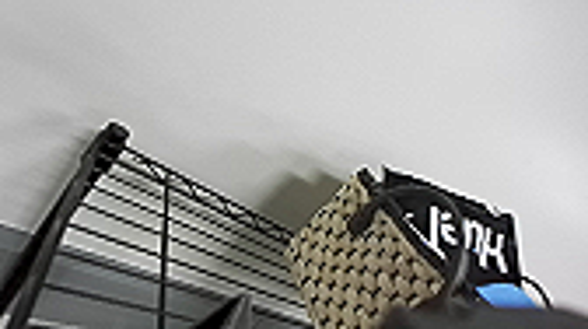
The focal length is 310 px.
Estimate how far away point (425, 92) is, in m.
0.56
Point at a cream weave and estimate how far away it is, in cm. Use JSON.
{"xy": [362, 274], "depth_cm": 36.9}
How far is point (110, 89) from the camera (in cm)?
42.1
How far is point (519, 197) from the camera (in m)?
0.80
